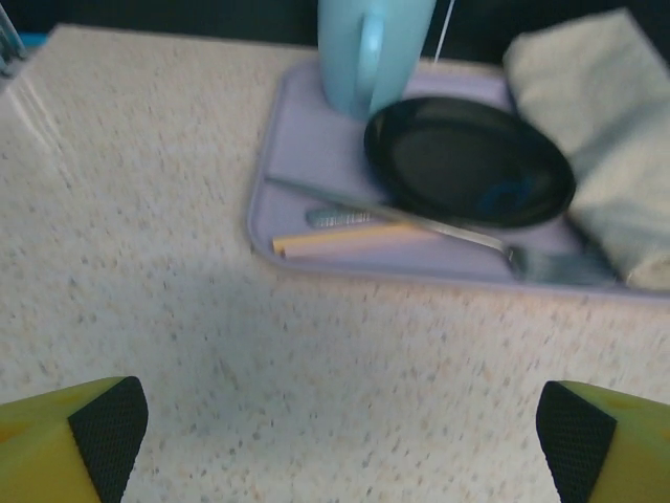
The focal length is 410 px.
A string stretched from the spot at pixel x=350, y=169 to the spot at pixel x=365, y=409 would measure 164mm.
Relative to the camera, the spot at pixel x=101, y=274 sits at a depth of 237mm.
Of the spot at pixel x=235, y=231 and the spot at pixel x=25, y=435, nearest the camera position is the spot at pixel x=25, y=435.
Measured from the camera, the spot at pixel x=423, y=62 sits behind the spot at pixel x=365, y=409 by 199mm.
A string stretched from the spot at pixel x=25, y=435 to the spot at pixel x=565, y=64 would measure 417mm.
Subtracting the depth of the spot at pixel x=350, y=169 from that of the spot at pixel x=565, y=64 gives 50mm.
The vector from the spot at pixel x=423, y=62 to the spot at pixel x=235, y=231 has a length of 272mm.
